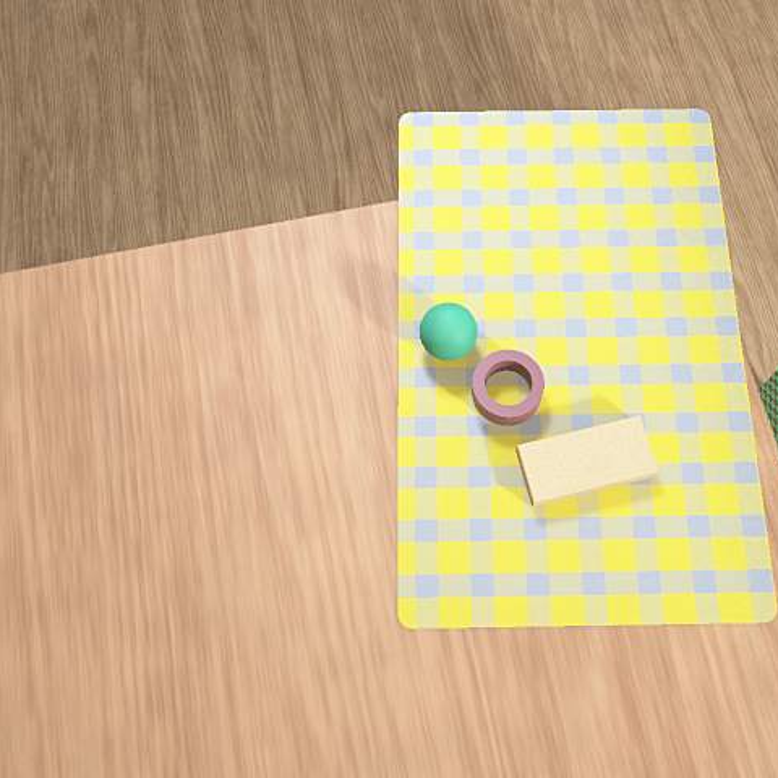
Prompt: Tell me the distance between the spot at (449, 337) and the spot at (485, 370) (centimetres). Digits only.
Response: 3

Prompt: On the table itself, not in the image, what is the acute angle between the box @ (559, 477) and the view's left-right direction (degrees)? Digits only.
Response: 13

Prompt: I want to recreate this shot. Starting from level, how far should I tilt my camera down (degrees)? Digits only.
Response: 70

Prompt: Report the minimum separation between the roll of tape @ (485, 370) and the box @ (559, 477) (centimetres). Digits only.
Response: 2

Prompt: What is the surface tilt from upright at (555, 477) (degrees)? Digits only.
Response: 90

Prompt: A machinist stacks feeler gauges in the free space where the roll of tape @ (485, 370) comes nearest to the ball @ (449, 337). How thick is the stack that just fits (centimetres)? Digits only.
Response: 1

